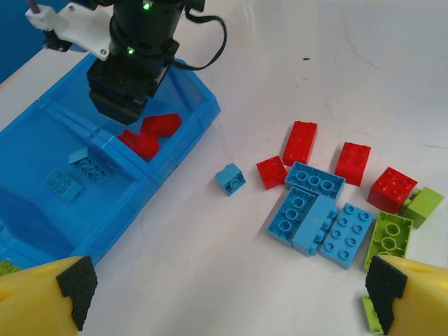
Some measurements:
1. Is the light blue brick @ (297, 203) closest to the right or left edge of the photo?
right
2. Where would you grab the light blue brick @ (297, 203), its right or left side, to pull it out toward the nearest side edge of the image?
right
